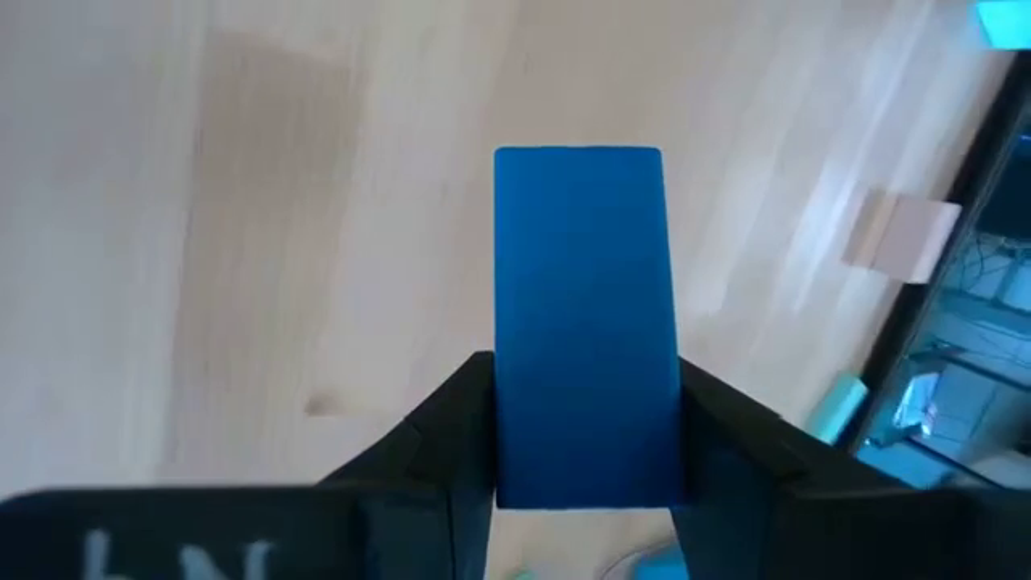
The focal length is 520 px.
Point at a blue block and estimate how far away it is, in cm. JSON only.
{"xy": [583, 323], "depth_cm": 8.5}
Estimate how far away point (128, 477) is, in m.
0.175
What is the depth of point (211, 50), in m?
0.147
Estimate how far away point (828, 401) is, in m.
0.443
